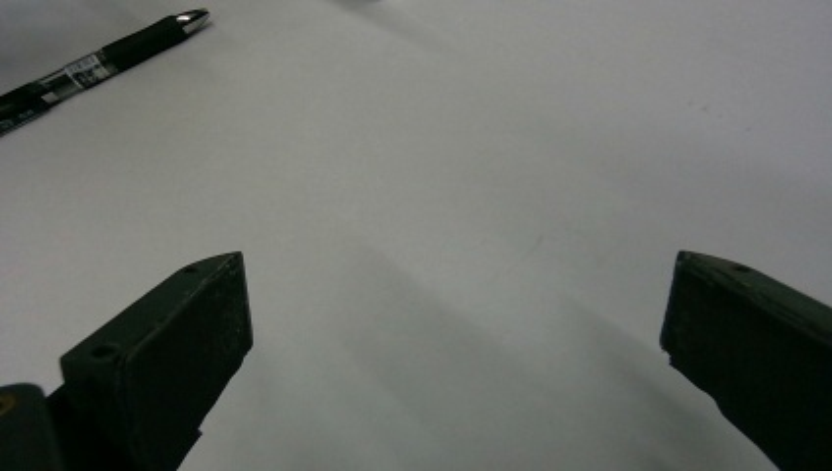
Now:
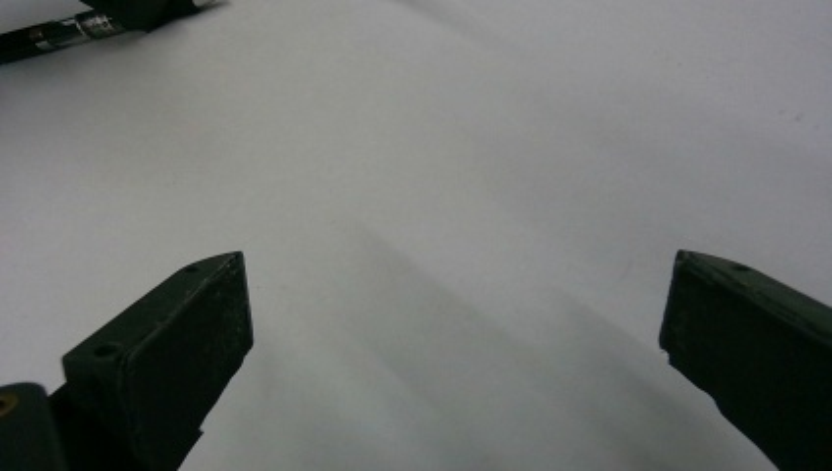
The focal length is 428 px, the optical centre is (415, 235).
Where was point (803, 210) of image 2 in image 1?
[703, 190]
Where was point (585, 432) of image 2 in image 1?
[484, 391]
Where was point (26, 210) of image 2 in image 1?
out of view
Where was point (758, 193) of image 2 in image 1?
[664, 174]
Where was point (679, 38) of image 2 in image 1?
[605, 40]
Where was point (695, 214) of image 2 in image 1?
[605, 194]
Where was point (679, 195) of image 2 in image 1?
[592, 177]
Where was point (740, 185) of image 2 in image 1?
[649, 168]
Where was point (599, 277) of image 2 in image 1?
[511, 251]
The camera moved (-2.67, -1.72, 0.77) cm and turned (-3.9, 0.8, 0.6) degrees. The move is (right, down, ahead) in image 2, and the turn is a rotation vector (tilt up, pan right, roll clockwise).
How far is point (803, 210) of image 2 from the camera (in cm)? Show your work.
In image 1: (703, 190)
Lens distortion: small
Corrected for the turn = (703, 190) rotated by (3.9, -0.8, -0.6) degrees = (697, 158)
Disparity in x = 697 − 803 = -106 px
Pixels from centre = 697 − 415 = 282 px
Depth = (focal length × move right − pixels from centre × move ahead) ÷ disparity = (428 × (-2.67) − 282 × 0.77) ÷ (-106) = (-1142.76 − 217.14) ÷ (-106) = -1359.9 ÷ (-106) = 12.8 cm
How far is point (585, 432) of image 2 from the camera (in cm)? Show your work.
In image 1: (484, 391)
Lens distortion: small
Corrected for the turn = (484, 391) rotated by (3.9, -0.8, -0.6) degrees = (478, 358)
Disparity in x = 478 − 585 = -107 px
Pixels from centre = 478 − 415 = 63 px
Depth = (focal length × move right − pixels from centre × move ahead) ÷ disparity = (428 × (-2.67) − 63 × 0.77) ÷ (-107) = (-1142.76 − 48.51) ÷ (-107) = -1191.27 ÷ (-107) = 11.1 cm
